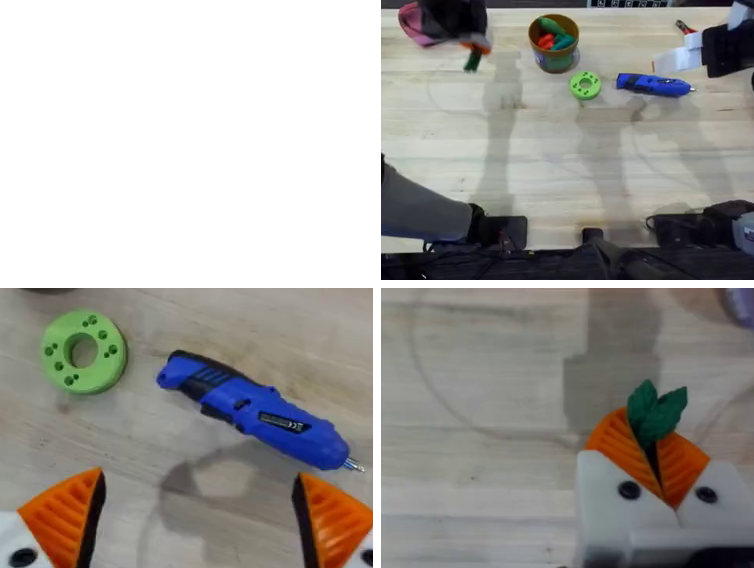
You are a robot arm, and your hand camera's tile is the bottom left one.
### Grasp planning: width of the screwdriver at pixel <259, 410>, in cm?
5.1 centimeters

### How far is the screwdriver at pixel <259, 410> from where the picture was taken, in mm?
352 millimeters

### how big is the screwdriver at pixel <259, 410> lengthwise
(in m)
0.200 meters

